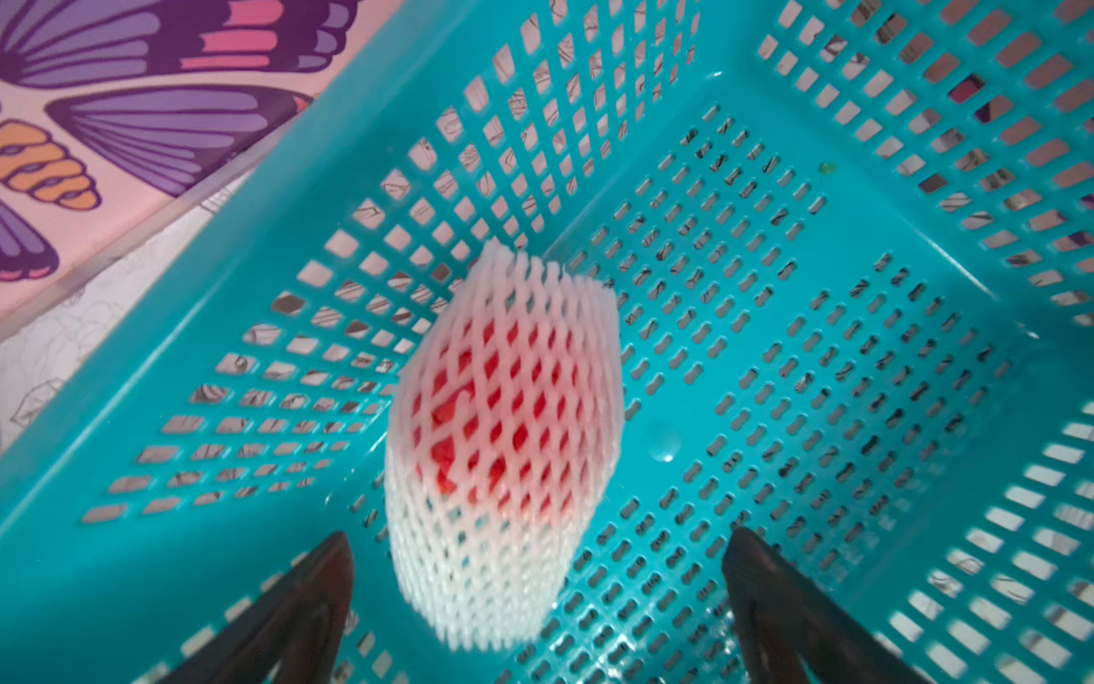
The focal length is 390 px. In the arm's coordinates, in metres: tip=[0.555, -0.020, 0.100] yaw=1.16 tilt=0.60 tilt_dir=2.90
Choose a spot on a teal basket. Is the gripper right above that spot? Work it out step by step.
Teal basket: at (811, 172)
Going straight down, the gripper lands at: (547, 527)
Gap right in the picture ≈ 0.114 m
Gap up in the picture ≈ 0.131 m
Picture right, in the arm's axes = (cos(yaw), sin(yaw)) = (cos(1.16), sin(1.16)) = (0.399, 0.917)
Picture up, in the arm's axes = (-sin(yaw), cos(yaw)) = (-0.917, 0.399)
Move = gap right * picture right + gap up * picture up = 0.114 * (0.399, 0.917) + 0.131 * (-0.917, 0.399) = (-0.075, 0.157) m
Goal = tip + move = (0.555, -0.020) + (-0.075, 0.157) = (0.480, 0.137) m
Distance to move = sqrt((-0.075)^2 + 0.157^2) = 0.174 m
Lined up (within 0.02 m)? 0.174 >= 0.02, so no
